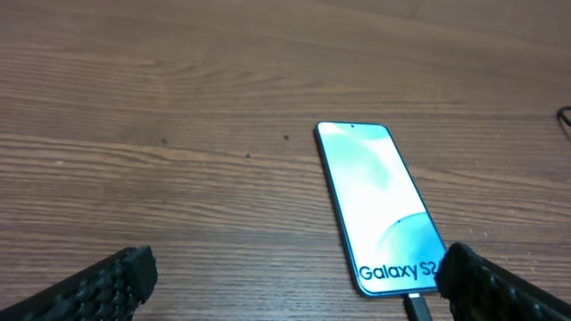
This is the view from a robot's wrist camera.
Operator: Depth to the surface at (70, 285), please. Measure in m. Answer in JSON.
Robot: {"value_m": 0.062}
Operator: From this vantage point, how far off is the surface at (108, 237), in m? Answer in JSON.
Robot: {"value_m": 0.179}
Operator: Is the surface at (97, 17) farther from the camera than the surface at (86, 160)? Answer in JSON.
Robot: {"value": true}
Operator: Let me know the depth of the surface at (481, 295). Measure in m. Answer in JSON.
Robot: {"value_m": 0.078}
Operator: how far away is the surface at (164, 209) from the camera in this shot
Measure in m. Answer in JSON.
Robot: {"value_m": 0.198}
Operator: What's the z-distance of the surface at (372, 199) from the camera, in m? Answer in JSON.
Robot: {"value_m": 0.228}
